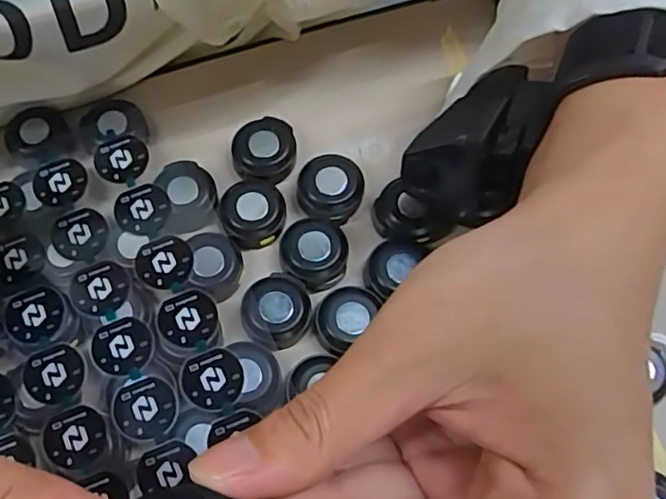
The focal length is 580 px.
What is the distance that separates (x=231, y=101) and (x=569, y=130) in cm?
15.7

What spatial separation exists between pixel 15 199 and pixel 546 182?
210mm

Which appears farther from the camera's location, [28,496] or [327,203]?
[327,203]

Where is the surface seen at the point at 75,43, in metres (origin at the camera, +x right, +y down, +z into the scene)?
(-0.106, -0.084, 0.236)

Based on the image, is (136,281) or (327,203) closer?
(136,281)

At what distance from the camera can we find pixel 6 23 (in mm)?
223

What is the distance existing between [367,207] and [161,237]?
93 millimetres

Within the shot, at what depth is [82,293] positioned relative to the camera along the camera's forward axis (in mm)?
228

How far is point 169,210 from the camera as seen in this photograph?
249 millimetres

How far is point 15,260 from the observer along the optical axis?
0.757 ft

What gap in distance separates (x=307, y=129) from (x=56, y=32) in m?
0.11

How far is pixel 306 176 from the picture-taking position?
263mm

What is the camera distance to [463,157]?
211 millimetres

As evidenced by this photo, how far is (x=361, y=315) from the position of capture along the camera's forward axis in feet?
0.79

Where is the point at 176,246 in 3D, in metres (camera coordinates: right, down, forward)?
(-0.067, -0.001, 0.241)

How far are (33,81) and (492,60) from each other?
0.619 ft

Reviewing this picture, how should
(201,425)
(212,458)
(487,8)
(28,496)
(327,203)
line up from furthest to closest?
(487,8) → (327,203) → (201,425) → (212,458) → (28,496)

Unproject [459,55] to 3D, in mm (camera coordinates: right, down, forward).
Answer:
(59, -93, 311)

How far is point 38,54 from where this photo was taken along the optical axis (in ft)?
0.77

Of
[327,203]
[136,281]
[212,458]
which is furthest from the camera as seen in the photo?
[327,203]

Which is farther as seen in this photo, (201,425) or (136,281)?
(136,281)

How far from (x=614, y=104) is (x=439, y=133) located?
5.8 centimetres

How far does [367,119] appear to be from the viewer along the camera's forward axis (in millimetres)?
290
